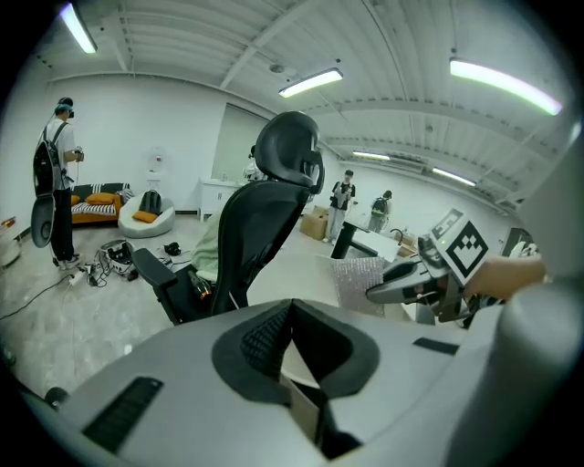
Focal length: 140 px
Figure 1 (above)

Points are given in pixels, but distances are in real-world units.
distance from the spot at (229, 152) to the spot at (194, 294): 3.12 m
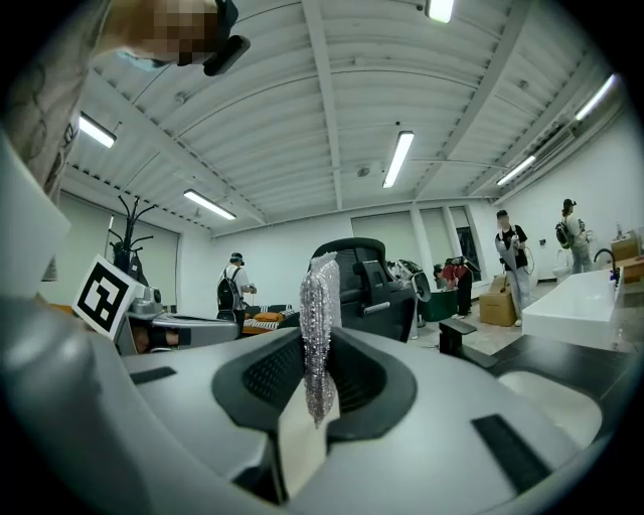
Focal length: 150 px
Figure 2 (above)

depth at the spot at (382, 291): 0.39 m
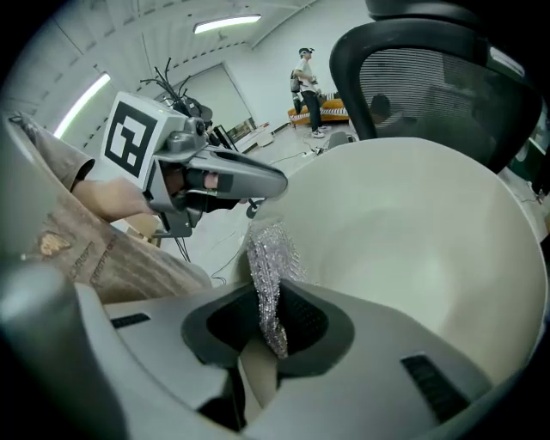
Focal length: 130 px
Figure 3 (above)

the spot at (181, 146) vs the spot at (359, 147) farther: the spot at (359, 147)
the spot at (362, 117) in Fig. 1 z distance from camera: 2.22 m
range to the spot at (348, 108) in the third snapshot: 0.16 m
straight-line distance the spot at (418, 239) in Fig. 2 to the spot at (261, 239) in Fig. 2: 3.91 m
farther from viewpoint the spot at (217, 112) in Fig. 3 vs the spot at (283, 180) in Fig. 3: the spot at (217, 112) in Fig. 3
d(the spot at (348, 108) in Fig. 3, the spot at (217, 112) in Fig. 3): 3.84 m
